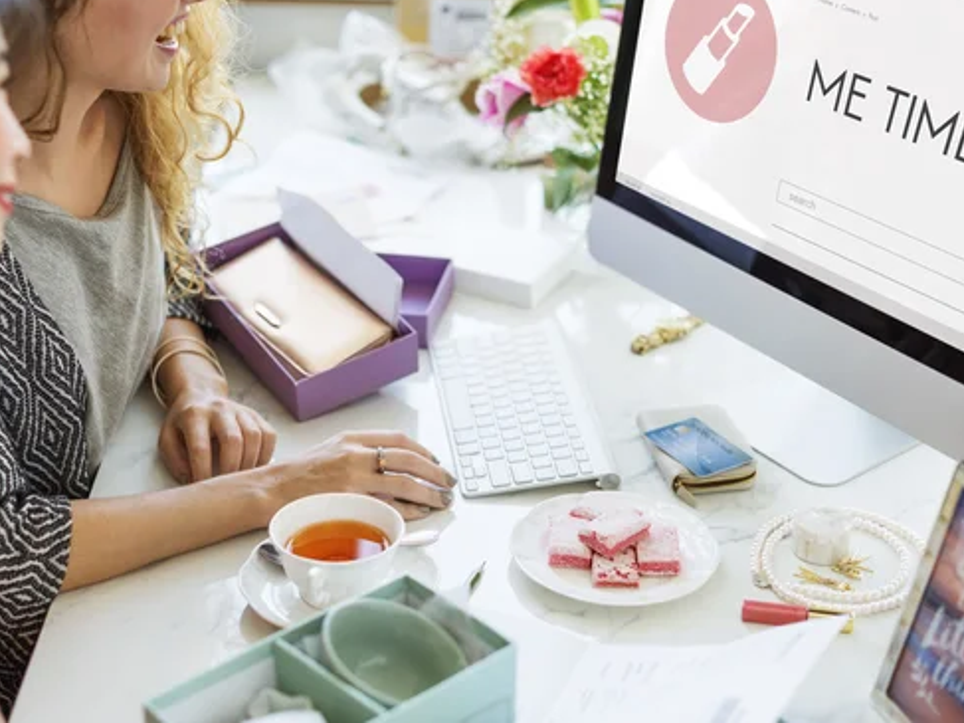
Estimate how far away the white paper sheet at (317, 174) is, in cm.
198.4
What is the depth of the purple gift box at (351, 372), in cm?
150.4
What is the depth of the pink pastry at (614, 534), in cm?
121.9
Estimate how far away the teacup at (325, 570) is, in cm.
115.0
